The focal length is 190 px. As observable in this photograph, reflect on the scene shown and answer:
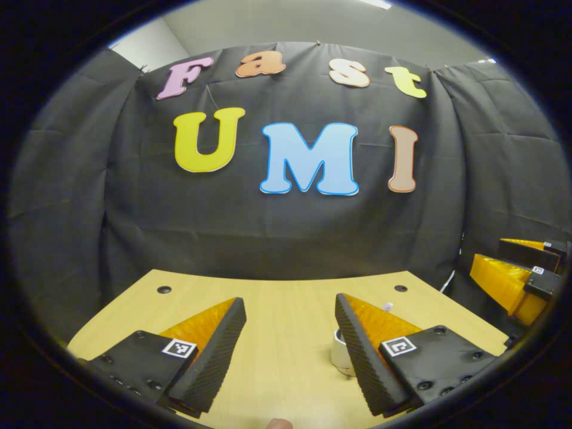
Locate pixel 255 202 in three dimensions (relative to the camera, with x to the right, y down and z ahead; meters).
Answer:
(-0.114, -0.052, 0.698)

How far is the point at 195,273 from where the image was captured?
708 millimetres

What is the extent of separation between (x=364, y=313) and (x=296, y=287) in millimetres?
618

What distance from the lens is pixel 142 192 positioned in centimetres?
64.9

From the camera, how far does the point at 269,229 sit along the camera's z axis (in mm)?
710

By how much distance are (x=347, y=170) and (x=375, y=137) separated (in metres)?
0.229

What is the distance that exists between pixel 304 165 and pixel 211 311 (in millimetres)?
654

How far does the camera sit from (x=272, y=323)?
1.497ft

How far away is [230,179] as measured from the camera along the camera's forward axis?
683 millimetres

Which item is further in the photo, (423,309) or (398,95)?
(398,95)

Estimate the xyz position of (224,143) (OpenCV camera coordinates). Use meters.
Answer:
(-0.236, -0.312, 0.662)

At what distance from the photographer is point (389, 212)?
735 mm

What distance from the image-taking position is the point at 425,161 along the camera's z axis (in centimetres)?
67.9

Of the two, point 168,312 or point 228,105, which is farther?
point 228,105

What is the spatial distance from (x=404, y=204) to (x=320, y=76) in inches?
30.57

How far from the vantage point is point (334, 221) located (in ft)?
2.381

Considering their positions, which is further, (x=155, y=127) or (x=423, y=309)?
(x=155, y=127)

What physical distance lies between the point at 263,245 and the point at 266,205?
0.172m

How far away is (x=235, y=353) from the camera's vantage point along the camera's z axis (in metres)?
0.319

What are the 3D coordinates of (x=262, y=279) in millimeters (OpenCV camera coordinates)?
(-96, 297, 722)

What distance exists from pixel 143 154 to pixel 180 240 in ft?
1.535
